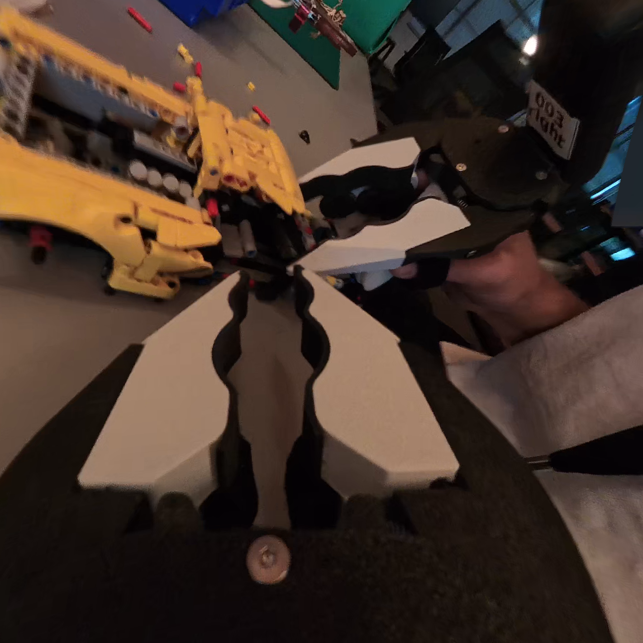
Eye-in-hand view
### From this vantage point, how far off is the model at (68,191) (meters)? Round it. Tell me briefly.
Its depth is about 0.12 m.

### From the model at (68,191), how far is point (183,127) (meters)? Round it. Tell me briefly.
Best guess: 0.08 m.

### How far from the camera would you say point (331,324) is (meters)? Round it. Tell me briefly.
Estimated at 0.10 m.

